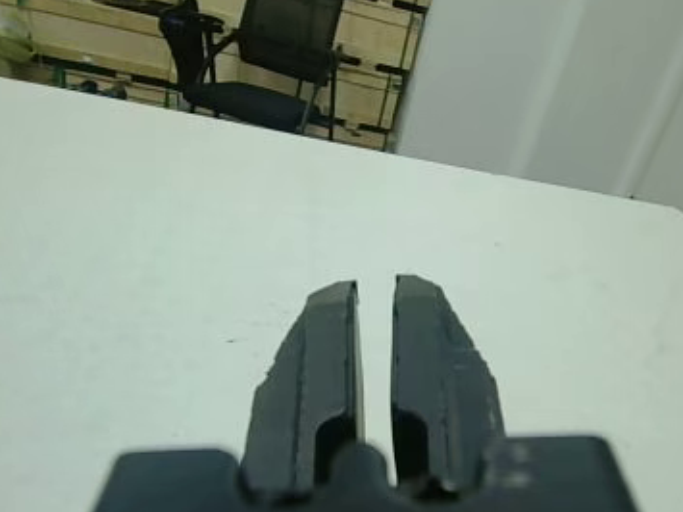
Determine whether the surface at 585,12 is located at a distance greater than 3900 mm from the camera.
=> No
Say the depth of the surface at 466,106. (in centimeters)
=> About 246 cm
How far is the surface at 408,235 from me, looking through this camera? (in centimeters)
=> About 40 cm
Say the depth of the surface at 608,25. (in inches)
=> About 91 in
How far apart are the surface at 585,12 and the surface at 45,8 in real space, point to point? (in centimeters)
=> About 204 cm
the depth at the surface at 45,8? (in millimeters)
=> About 2251 mm
